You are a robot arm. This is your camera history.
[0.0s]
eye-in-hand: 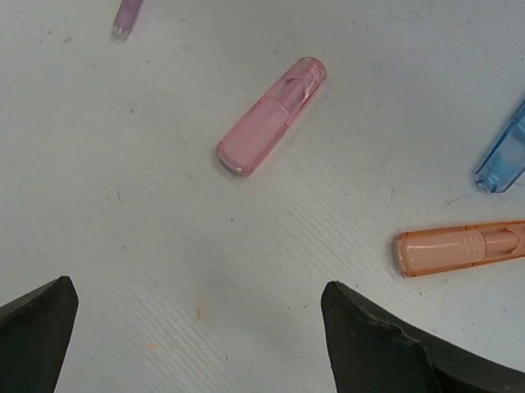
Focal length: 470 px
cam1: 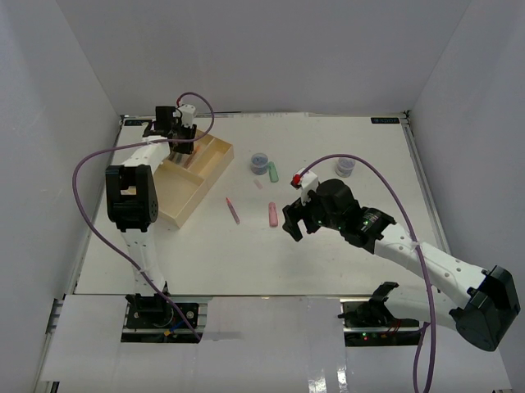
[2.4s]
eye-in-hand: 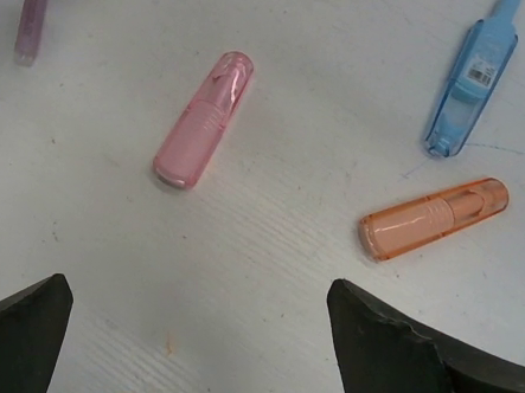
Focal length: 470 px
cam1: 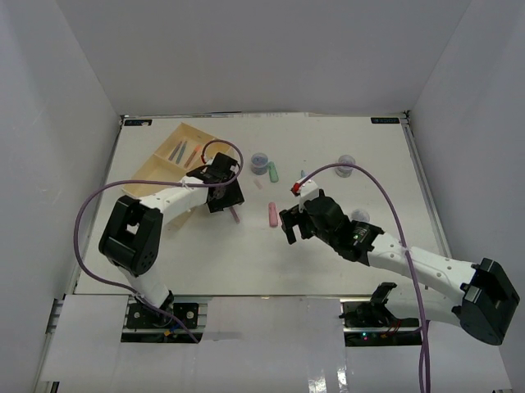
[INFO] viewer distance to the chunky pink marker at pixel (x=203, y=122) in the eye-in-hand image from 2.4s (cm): 26
